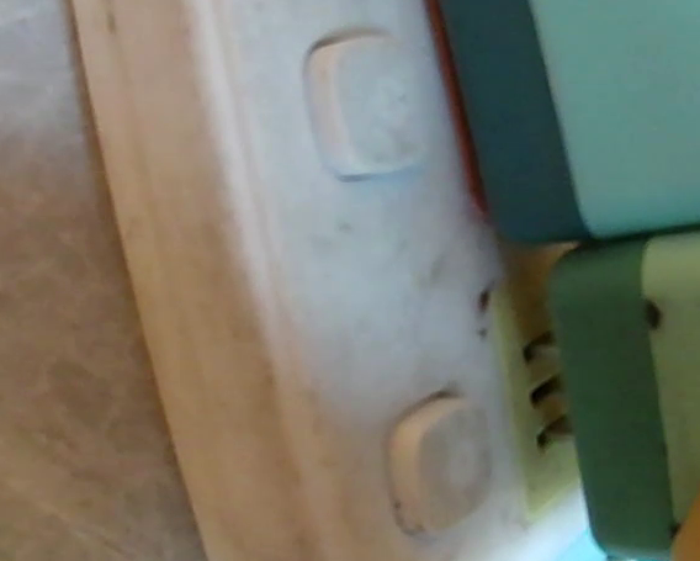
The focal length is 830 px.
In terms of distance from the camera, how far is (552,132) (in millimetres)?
97

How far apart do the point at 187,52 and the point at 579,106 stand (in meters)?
0.045

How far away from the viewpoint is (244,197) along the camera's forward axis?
85mm

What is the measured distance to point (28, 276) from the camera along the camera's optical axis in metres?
0.093

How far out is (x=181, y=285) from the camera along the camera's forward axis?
0.094m

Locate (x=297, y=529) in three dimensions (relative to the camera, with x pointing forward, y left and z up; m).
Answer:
(0.092, 0.006, -0.029)

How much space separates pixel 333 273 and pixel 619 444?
0.042 metres

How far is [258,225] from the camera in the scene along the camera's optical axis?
85 millimetres

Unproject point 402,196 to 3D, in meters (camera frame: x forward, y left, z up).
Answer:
(0.098, -0.006, 0.010)

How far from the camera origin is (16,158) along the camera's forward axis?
9.2 centimetres

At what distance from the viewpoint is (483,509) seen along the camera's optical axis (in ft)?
0.352

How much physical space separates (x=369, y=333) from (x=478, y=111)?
0.031 metres

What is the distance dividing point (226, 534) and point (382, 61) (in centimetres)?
6.1

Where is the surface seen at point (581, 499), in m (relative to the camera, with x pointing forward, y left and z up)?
(0.122, -0.036, -0.034)

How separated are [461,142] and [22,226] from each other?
56mm

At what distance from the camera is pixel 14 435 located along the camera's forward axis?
91mm

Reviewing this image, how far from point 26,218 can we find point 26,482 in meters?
0.032

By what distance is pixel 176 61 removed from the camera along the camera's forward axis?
0.277ft
